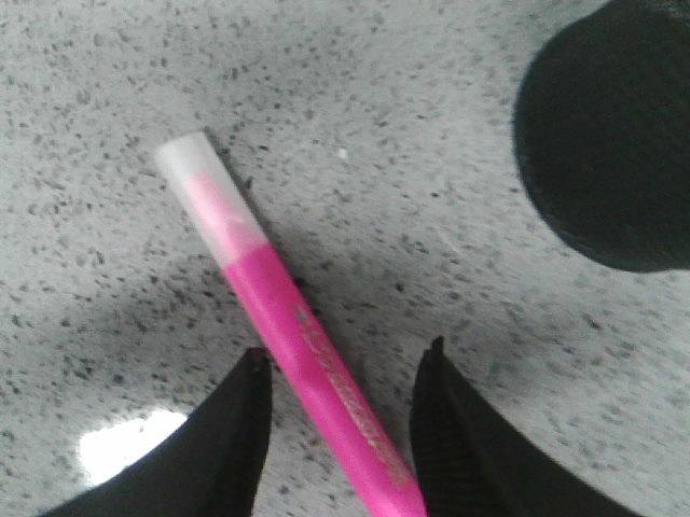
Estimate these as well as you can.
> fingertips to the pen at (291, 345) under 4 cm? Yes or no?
yes
